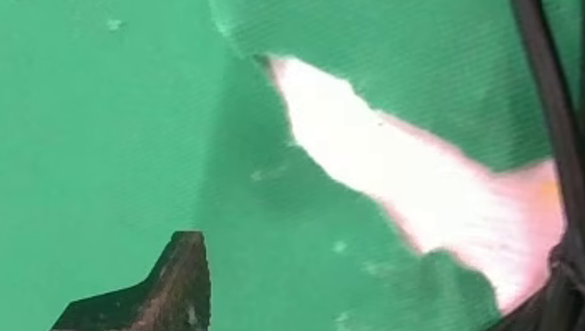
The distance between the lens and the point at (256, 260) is 20.7 centimeters.
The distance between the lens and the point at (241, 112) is 19.6 centimeters.
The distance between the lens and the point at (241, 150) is 19.9 centimeters.
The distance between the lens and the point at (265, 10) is 18.6 centimeters.
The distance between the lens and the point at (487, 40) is 16.1 centimeters.
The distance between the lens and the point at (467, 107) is 16.7 centimeters.
